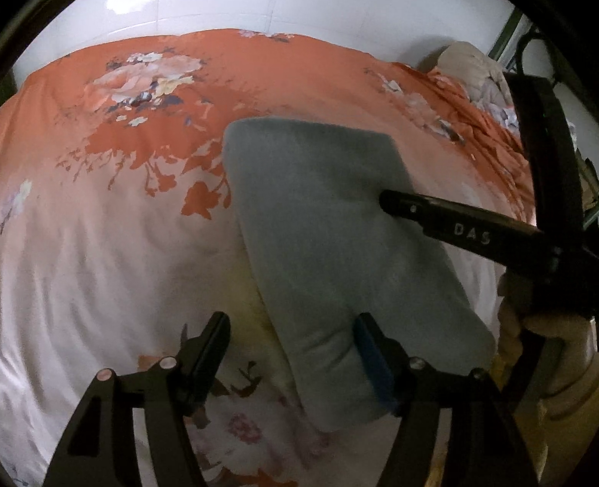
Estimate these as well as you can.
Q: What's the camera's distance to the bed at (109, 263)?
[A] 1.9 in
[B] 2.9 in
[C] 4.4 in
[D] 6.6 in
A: [C] 4.4 in
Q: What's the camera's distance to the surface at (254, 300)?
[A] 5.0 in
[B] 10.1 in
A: [A] 5.0 in
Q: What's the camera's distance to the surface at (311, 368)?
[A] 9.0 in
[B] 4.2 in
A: [B] 4.2 in
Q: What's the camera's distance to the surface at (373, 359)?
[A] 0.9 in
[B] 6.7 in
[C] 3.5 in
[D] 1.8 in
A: [C] 3.5 in
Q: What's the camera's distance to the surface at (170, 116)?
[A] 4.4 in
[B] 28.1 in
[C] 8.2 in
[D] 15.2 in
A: [C] 8.2 in
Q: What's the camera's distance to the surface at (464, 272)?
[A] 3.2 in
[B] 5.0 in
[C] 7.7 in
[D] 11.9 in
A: [C] 7.7 in
